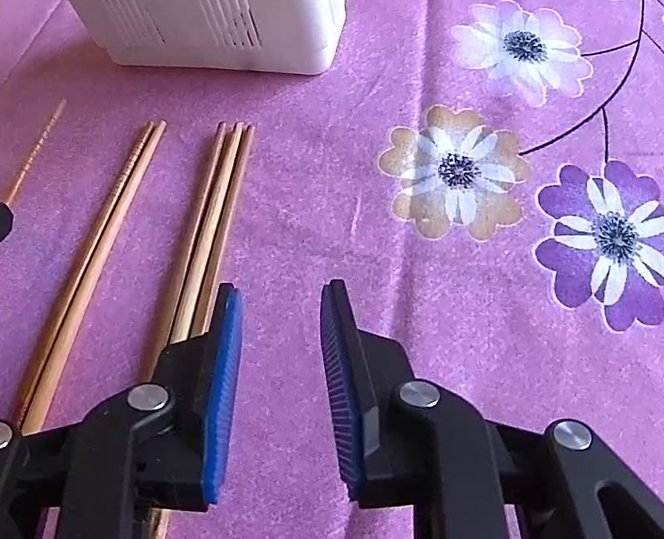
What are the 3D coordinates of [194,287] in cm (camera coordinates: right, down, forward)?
(-5.3, 0.8, 19.3)

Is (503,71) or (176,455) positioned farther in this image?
(503,71)

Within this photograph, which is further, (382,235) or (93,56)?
(93,56)

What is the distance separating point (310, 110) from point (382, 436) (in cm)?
17.5

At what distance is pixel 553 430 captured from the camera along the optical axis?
7.9 cm

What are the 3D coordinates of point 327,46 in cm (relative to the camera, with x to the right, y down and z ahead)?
(0.0, -10.2, 21.7)

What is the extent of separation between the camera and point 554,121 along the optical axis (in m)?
0.21

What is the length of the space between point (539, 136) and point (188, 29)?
0.559ft

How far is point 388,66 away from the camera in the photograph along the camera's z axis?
229 millimetres

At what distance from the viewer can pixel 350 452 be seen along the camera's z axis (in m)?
0.08

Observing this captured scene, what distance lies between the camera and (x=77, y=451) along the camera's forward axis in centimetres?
6.6

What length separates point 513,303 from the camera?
7.07 inches

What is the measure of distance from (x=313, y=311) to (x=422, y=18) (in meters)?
0.16

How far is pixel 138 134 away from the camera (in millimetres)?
233

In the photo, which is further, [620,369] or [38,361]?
[38,361]

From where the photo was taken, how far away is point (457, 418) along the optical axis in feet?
0.27

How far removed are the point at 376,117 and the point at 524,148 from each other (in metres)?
0.07

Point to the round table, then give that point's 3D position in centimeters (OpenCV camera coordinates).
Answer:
[565,377], at (8.4, 4.2, 16.7)
